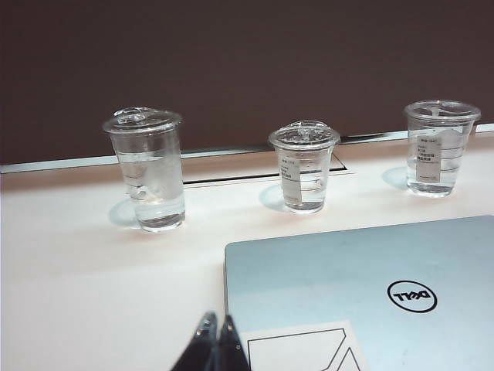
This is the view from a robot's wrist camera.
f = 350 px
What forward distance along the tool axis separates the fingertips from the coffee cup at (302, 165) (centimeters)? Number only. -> 34.7
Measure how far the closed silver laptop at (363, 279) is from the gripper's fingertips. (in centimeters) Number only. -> 27.4
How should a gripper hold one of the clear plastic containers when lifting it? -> Gently by the sides, keeping it upright
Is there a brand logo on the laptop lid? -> Yes, there is
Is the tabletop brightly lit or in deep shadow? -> Brightly lit
